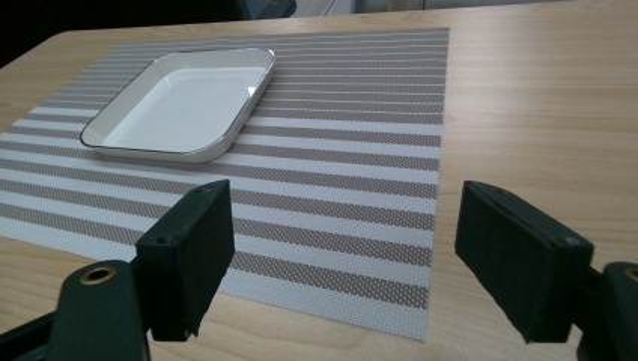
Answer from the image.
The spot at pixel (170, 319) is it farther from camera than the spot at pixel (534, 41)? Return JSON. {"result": false}
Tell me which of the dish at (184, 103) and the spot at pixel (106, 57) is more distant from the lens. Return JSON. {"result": "spot at pixel (106, 57)"}
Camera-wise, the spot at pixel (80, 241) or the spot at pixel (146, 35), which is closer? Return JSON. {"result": "spot at pixel (80, 241)"}
